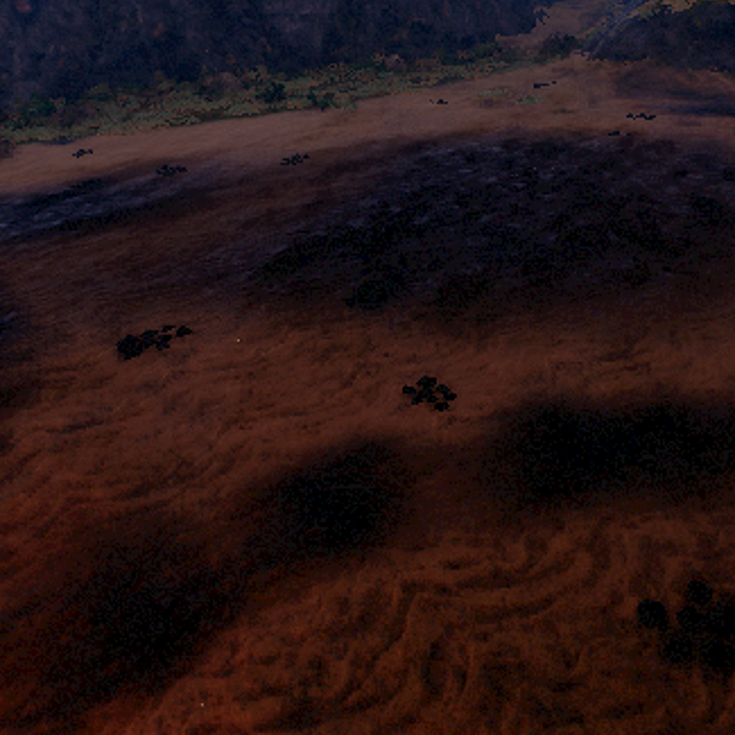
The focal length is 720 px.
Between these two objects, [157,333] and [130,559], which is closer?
[130,559]

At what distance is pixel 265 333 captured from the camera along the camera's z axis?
8.51m

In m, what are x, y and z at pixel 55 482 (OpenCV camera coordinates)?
(-2.58, 0.96, 6.61)

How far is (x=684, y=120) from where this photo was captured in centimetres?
1447

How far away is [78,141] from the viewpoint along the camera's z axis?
62.5ft

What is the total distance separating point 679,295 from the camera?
25.8ft

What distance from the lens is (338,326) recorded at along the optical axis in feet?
27.4

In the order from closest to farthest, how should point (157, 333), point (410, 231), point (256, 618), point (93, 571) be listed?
point (256, 618), point (93, 571), point (157, 333), point (410, 231)

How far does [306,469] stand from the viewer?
6030 millimetres

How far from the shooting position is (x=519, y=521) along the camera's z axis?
5159 mm

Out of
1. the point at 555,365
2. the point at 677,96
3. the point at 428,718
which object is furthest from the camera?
the point at 677,96

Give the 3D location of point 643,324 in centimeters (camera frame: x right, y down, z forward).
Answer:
(298, -46, 743)

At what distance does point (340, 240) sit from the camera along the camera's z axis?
10821 millimetres

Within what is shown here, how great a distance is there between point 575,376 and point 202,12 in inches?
889

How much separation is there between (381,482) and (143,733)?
7.43ft

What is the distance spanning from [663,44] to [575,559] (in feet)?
59.3

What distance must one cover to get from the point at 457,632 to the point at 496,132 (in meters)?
13.1

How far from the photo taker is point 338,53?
78.5 ft

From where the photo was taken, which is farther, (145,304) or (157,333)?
(145,304)

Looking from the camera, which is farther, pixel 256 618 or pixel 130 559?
pixel 130 559

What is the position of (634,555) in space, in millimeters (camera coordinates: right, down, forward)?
(1793, 1250, 4691)

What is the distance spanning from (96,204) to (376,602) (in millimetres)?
11455

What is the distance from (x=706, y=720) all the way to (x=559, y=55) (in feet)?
71.8
